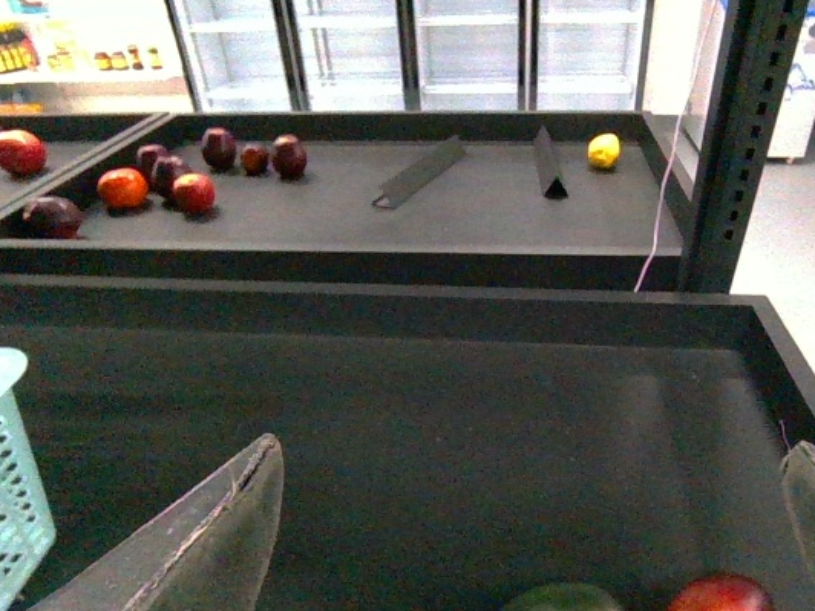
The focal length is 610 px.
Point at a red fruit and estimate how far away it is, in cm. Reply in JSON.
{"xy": [17, 149], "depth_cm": 138.9}
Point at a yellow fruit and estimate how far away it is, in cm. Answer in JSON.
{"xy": [602, 149], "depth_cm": 135.3}
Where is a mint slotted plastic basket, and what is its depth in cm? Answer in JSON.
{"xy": [25, 532], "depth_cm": 51.7}
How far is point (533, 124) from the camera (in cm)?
153.3
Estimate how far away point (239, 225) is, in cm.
115.4
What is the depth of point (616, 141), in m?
1.369
